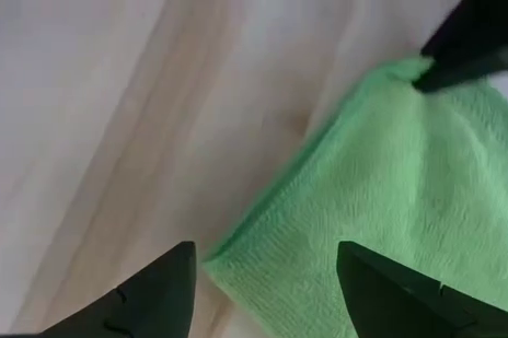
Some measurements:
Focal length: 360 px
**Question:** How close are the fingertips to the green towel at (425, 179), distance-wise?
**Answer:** The green towel at (425, 179) is 9.4 cm away.

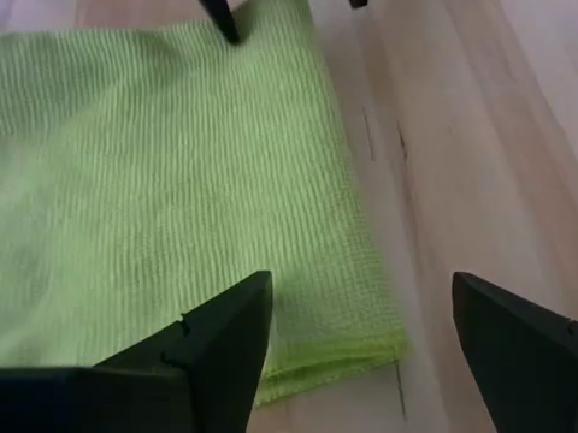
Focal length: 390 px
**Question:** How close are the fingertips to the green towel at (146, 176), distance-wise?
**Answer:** The green towel at (146, 176) is 8.2 cm away.

